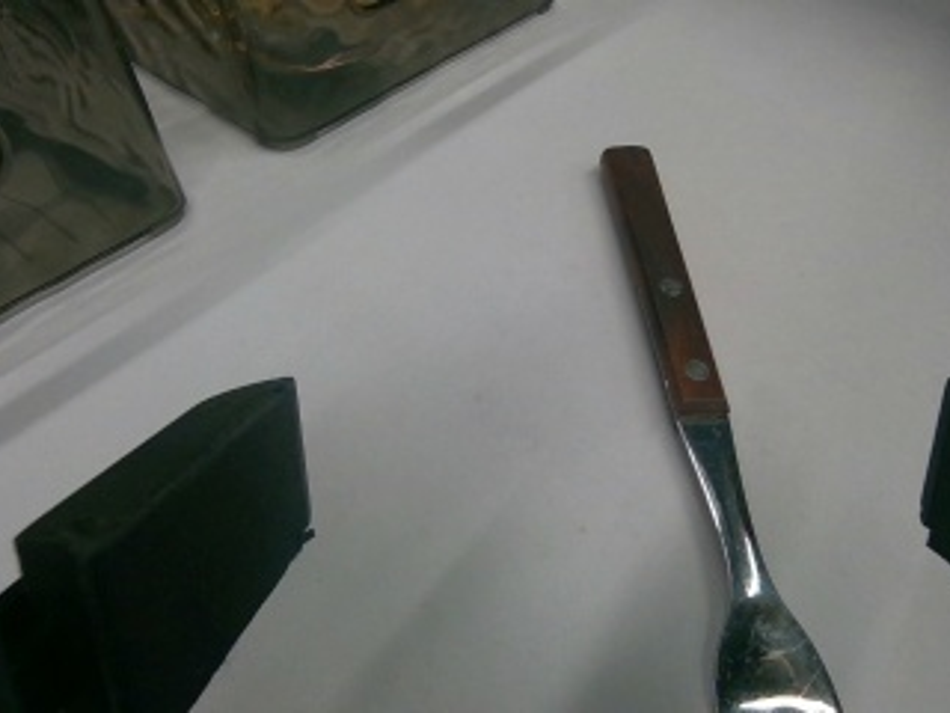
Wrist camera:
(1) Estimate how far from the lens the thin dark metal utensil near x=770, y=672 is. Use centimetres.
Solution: I'd estimate 11.9 cm.
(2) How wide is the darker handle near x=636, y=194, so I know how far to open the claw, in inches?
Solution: 0.6 in or so.
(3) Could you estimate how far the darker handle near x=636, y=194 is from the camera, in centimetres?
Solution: Roughly 18.8 cm from the viewpoint.
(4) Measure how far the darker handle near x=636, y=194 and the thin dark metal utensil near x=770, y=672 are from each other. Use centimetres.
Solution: I'd say 12.7 cm.
